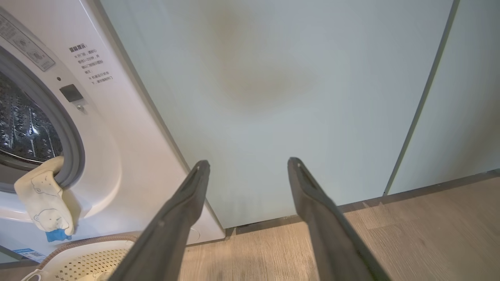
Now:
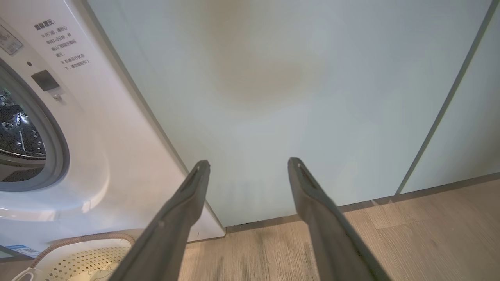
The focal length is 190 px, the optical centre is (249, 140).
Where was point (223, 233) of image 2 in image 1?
[223, 235]
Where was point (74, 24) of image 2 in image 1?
[103, 47]
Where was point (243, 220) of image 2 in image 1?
[242, 221]
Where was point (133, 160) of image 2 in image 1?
[143, 163]
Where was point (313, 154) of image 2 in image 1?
[304, 157]
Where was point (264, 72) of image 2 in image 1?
[258, 86]
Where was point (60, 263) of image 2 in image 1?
[66, 265]
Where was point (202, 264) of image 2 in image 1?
[203, 266]
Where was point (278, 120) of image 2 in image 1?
[271, 126]
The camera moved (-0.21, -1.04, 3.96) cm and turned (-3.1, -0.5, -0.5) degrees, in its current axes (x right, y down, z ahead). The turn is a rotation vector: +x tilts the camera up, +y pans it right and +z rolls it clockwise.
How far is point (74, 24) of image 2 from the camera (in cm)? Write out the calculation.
In image 1: (103, 47)
Lens distortion: too large to triangulate
Depth by eye ≈ 16.6 cm
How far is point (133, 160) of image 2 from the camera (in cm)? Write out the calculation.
In image 1: (143, 163)
Lens distortion: small
Corrected for the turn = (143, 163) rotated by (3.1, 0.5, 0.5) degrees = (146, 152)
Shift in x = 146 − 133 = 13 px
Pixels from centre = 146 − 249 = -103 px
Depth = (focal length × move right − pixels from centre × move ahead) / shift = (190 × (-0.21) − (-103) × 3.96) / 13 = (-39.9 − (-407.88)) / 13 = 367.98 / 13 = 28.3 cm
